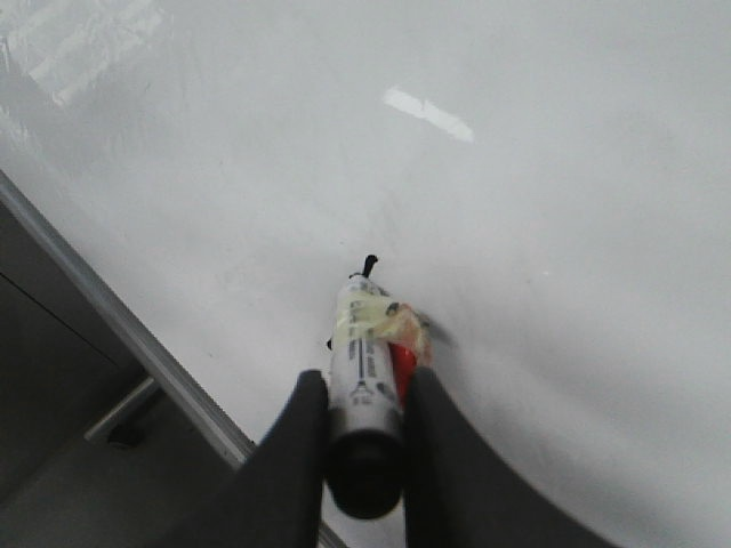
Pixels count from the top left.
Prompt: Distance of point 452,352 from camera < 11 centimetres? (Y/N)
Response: N

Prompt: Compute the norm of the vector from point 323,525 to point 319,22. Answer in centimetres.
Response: approximately 18.9 centimetres

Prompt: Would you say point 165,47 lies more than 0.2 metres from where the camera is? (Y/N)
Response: Y

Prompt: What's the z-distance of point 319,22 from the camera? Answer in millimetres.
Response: approximately 221 millimetres

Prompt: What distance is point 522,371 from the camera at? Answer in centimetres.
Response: approximately 18.7 centimetres

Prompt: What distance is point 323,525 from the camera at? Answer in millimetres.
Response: approximately 91 millimetres

